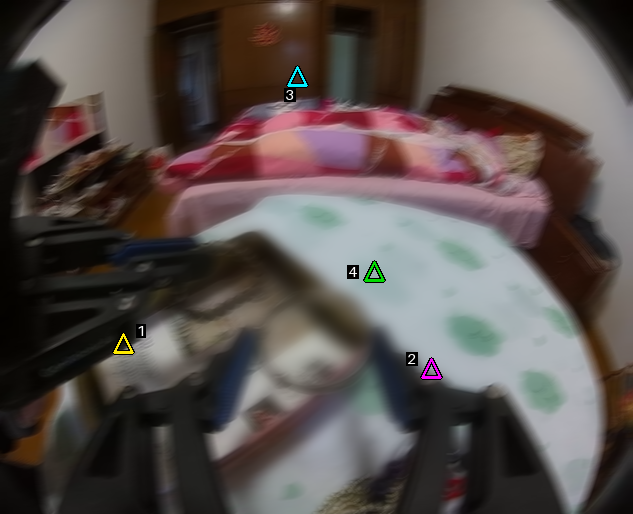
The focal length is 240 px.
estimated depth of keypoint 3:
228.9 centimetres
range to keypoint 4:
24.7 centimetres
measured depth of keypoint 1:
6.9 centimetres
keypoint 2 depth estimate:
16.8 centimetres
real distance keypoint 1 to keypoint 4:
22.7 centimetres
